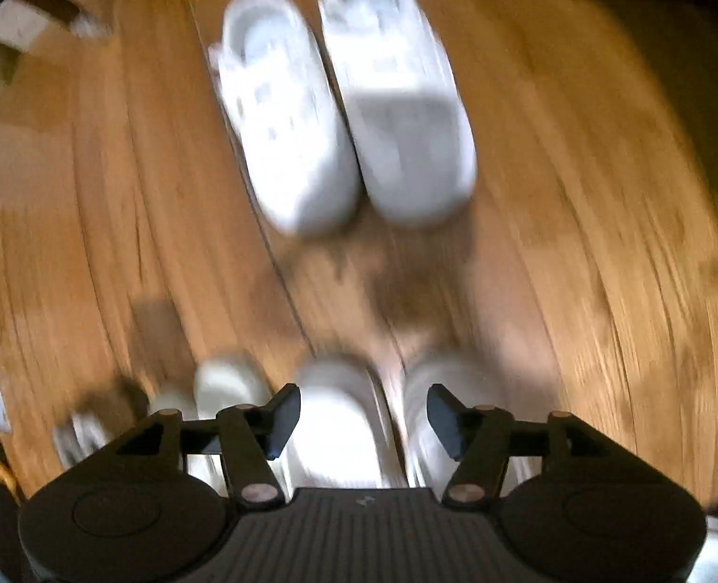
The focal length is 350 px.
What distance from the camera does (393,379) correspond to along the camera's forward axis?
337 mm

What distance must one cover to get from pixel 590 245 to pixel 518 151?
0.382 ft

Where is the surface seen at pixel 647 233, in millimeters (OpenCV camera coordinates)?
(303, -66, 276)

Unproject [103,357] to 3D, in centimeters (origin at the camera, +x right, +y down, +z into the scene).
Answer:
(-38.2, 9.3, 41.8)

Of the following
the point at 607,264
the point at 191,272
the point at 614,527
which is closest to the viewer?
the point at 614,527

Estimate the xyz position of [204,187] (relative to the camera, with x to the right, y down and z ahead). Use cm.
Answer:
(-18.0, -12.2, 37.1)

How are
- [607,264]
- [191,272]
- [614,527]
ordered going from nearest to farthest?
[614,527] → [607,264] → [191,272]

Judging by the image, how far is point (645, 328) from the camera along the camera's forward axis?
273 mm

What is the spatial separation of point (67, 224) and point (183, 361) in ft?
1.060

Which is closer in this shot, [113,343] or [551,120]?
[551,120]

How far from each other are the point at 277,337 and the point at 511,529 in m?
0.344

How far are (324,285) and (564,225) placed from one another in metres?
0.245

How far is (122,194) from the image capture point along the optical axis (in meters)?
0.394

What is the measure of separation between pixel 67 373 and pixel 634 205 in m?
0.838

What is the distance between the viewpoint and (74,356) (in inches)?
17.01

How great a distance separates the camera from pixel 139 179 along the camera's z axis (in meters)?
0.388

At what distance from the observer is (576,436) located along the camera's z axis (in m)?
0.070

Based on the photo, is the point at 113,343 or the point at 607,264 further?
the point at 113,343

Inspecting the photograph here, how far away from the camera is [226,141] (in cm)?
36.4

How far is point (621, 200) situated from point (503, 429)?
0.341 m

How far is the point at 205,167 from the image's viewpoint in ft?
1.214

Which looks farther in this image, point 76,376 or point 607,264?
point 76,376

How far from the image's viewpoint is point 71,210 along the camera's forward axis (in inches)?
16.33
